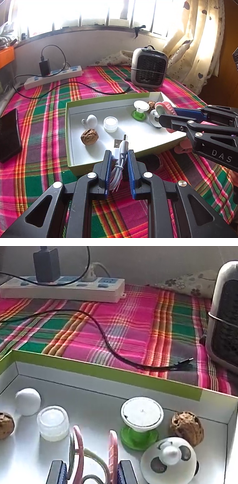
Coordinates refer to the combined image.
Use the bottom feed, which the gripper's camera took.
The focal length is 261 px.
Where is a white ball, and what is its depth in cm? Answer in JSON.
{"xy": [28, 400], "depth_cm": 23.4}
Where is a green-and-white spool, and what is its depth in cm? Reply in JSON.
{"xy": [141, 422], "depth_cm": 19.5}
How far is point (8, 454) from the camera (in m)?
0.216
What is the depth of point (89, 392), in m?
0.268
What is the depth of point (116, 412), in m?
0.246
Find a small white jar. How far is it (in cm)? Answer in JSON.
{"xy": [53, 423], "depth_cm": 21.7}
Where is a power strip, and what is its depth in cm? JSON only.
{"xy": [63, 289], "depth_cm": 45.2}
